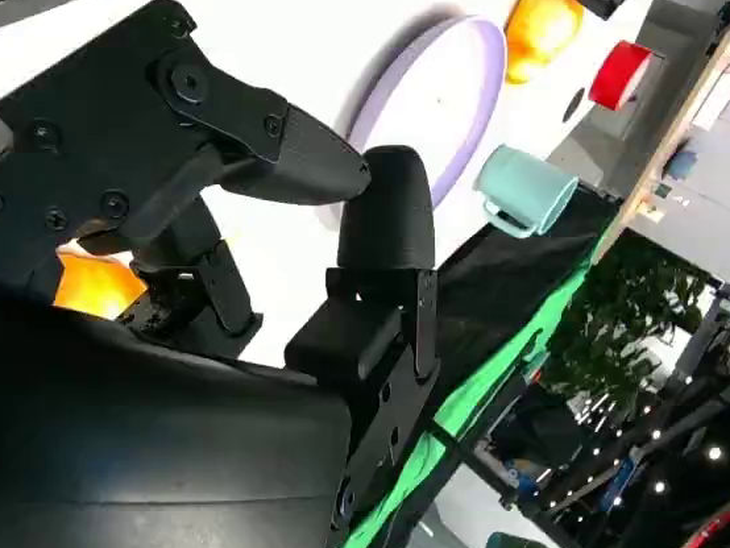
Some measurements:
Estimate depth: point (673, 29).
about 194.8cm
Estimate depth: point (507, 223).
about 62.4cm
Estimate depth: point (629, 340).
about 396.3cm
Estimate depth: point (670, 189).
about 234.9cm
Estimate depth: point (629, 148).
about 219.6cm
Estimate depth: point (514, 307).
about 104.2cm
